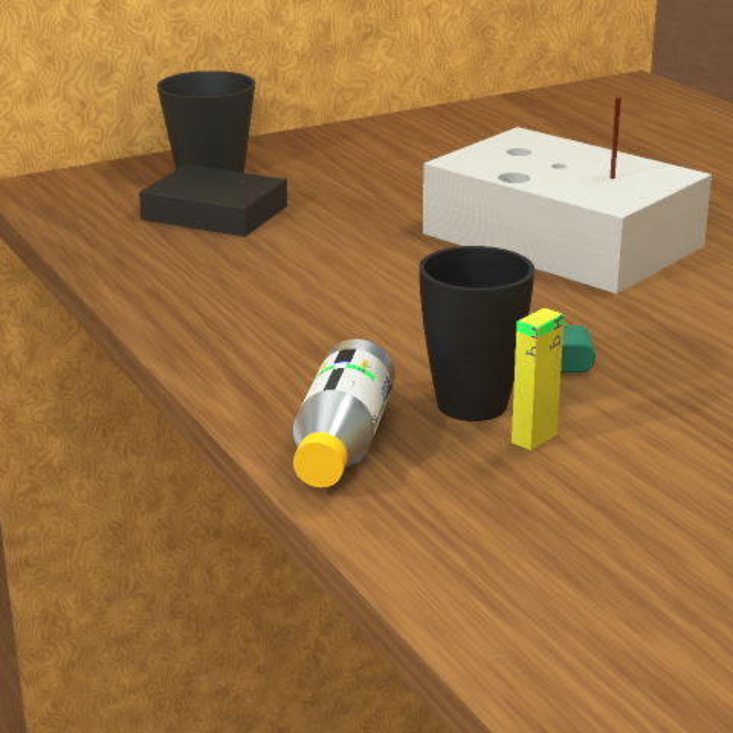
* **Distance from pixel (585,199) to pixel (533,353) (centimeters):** 29.2cm
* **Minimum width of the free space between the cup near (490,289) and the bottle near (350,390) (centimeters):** 2.3cm
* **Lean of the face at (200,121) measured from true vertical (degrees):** 9°
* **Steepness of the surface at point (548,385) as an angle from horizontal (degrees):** 90°
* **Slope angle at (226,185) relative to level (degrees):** 0°
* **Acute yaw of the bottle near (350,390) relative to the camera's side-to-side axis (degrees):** 79°
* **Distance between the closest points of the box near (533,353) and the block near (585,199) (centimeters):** 23.0cm
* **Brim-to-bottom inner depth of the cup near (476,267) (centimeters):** 9.4cm
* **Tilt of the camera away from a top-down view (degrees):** 64°
